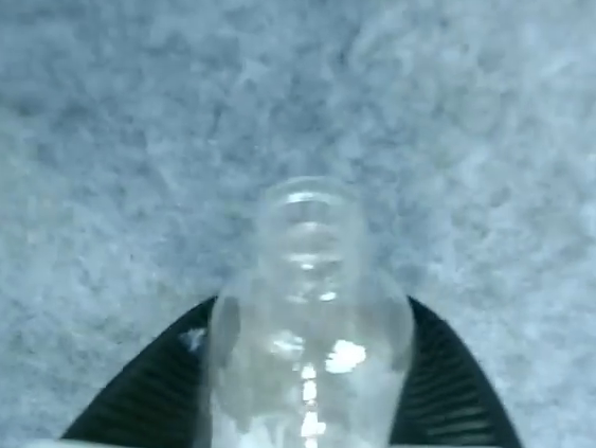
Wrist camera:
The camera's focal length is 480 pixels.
- camera to pixel (337, 112) longer than camera to pixel (489, 362)?
A. Yes
B. No
- B. No
- How far back from the lens is pixel (340, 59)?
A. 88 millimeters
B. 55 millimeters
- A. 88 millimeters
- Pixel (432, 428) is how far from the camera?
A. 81 millimeters
B. 15 millimeters
C. 26 millimeters
D. 46 millimeters
- A. 81 millimeters
- Let me know the depth of pixel (118, 265).
A. 122 millimeters
B. 72 millimeters
- A. 122 millimeters
- In the actual world, pixel (11, 260) is how far from pixel (432, 428)?
A. 59 millimeters
B. 109 millimeters
- B. 109 millimeters
